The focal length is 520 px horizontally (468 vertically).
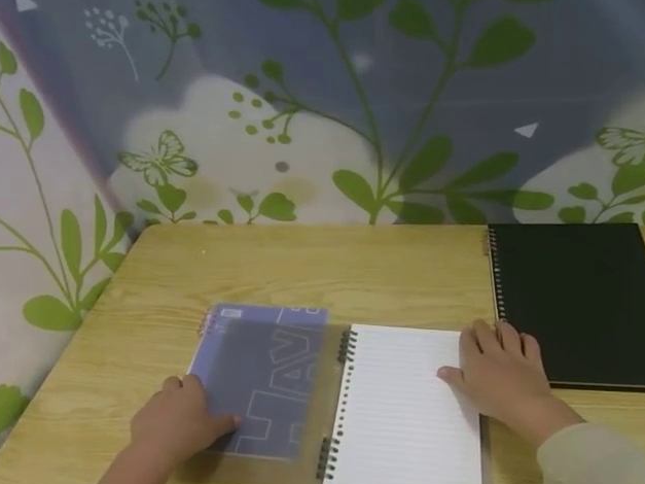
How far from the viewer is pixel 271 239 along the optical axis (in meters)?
0.765

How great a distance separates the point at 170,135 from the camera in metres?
0.701

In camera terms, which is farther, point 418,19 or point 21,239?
point 21,239

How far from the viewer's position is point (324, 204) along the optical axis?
74.4 centimetres

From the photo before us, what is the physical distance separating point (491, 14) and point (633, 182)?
29.1cm

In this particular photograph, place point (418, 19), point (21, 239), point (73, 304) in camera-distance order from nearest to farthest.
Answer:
point (418, 19) → point (21, 239) → point (73, 304)

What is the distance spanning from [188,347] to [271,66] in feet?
1.206

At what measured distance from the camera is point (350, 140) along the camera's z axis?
648 millimetres

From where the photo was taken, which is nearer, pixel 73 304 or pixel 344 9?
pixel 344 9

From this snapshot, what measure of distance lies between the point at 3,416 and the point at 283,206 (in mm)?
450

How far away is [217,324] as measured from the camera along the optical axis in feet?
2.053

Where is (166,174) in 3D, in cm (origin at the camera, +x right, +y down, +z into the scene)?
(-22.2, -10.5, 74.8)

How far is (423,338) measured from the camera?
0.566 meters

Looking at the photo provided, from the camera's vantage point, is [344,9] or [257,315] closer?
[344,9]

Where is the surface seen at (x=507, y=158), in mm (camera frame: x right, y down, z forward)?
(217, -108, 622)

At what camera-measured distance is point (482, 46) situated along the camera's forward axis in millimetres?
525

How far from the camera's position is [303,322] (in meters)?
0.614

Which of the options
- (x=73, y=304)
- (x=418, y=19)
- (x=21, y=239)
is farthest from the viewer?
(x=73, y=304)

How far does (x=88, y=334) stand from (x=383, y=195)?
1.425ft

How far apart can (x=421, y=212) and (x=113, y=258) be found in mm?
447

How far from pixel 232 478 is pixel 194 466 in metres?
0.047

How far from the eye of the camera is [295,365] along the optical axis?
56.8cm

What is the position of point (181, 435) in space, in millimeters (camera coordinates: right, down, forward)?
(-117, 177, 414)
